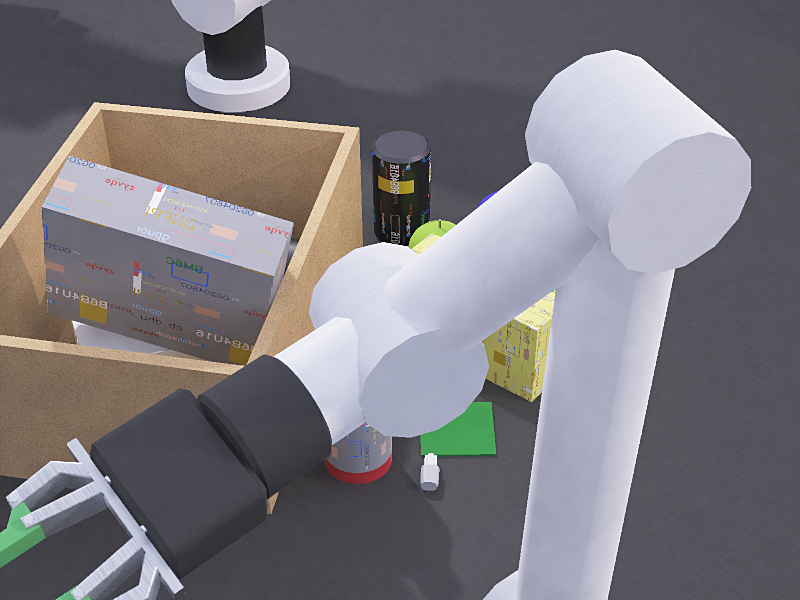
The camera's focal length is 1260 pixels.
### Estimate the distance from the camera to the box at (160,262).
~110 centimeters

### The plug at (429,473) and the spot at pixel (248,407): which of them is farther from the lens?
the plug at (429,473)

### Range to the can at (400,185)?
~141 centimeters

